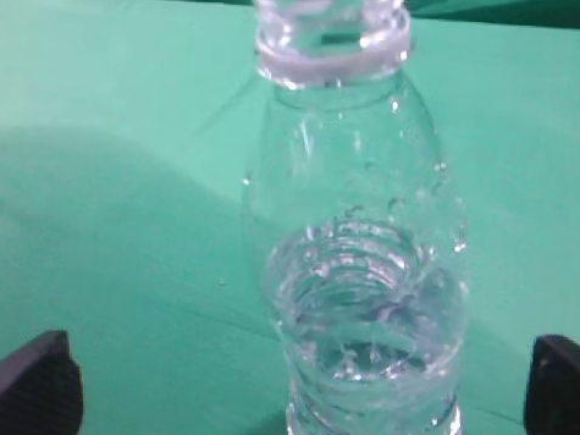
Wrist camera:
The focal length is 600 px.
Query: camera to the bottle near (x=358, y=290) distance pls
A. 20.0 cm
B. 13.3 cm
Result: B.
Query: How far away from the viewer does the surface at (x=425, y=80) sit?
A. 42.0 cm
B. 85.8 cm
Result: A.
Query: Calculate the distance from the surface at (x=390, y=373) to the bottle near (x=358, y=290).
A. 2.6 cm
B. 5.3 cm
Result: A.
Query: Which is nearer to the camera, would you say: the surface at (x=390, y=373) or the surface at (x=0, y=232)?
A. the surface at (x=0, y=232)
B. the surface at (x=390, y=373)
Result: B.
